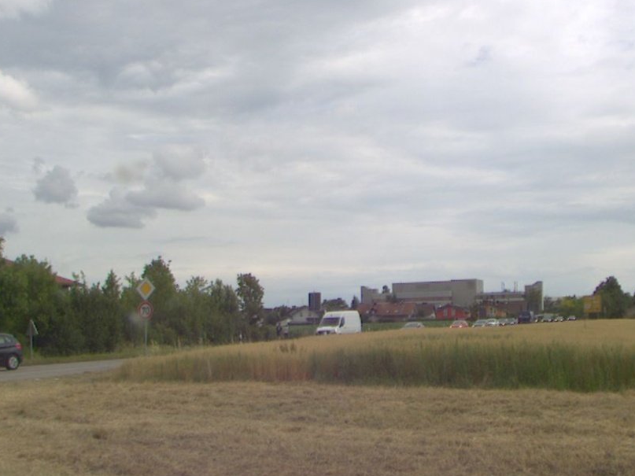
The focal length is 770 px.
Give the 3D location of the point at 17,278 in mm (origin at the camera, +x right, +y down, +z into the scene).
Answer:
(-18172, 2377, 46863)

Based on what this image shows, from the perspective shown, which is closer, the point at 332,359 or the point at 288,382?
the point at 288,382

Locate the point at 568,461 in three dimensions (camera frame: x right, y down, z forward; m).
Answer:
(2.85, 2.43, 8.57)

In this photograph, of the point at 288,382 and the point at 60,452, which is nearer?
the point at 60,452

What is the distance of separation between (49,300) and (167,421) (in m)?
42.2

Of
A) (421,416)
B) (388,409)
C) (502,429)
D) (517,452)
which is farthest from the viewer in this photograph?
(388,409)

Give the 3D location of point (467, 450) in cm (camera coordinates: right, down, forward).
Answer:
(186, 253, 936)

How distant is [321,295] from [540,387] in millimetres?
53176

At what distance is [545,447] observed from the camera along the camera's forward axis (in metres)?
9.78

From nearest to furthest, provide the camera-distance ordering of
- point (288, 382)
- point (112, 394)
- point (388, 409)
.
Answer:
point (388, 409) → point (112, 394) → point (288, 382)

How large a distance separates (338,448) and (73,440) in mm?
3624

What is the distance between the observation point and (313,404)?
14779 mm

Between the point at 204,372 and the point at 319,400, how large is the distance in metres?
5.69

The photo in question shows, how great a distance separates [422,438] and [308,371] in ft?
30.8

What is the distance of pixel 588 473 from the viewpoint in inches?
310

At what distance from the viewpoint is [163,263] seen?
62543 mm

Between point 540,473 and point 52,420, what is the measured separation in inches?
335

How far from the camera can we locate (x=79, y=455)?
895 cm

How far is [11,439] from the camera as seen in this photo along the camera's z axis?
10.7 metres

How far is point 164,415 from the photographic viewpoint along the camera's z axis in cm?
1351

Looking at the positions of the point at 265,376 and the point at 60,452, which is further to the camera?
the point at 265,376

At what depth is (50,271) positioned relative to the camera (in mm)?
53015

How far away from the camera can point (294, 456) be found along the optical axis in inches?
365
